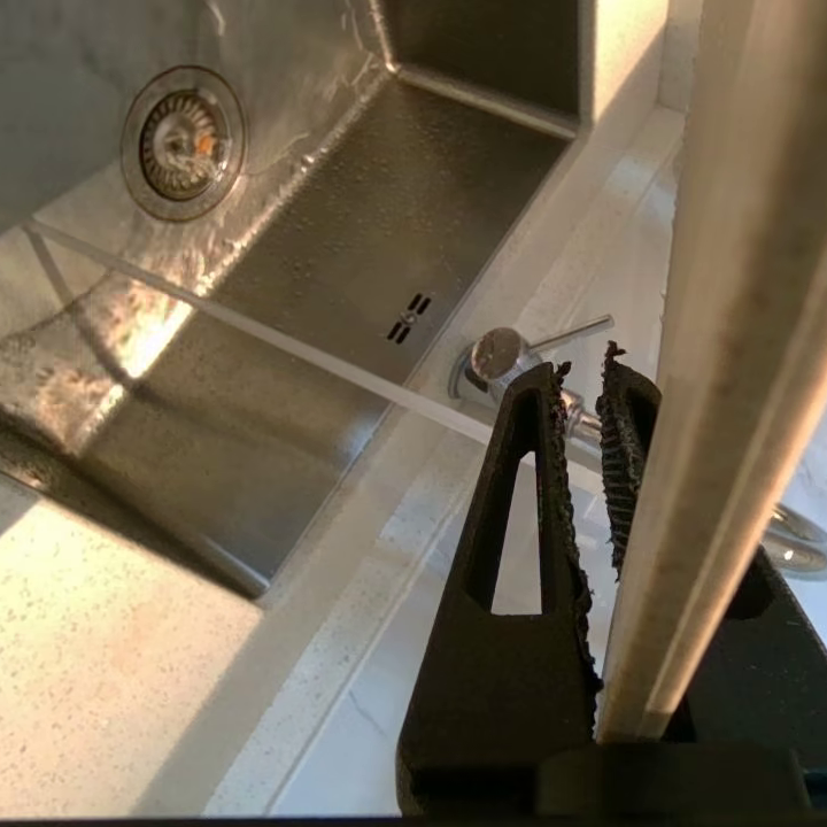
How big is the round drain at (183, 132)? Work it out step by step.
Actual size ≈ 10.2 cm
Endpoints: (183, 67), (183, 219)
Size in the image = 219 - 67 = 152 px
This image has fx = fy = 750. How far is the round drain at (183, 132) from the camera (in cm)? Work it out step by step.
Depth = focal length · actual size / size in the image = 750 · 10.2 / 152 = 50.3 cm
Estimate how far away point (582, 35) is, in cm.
55.5
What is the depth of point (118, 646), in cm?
36.1
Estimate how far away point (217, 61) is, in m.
0.50
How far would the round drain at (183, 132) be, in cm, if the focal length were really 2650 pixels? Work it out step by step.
Depth = focal length · actual size / size in the image = 2650 · 10.2 / 152 = 177.8 cm
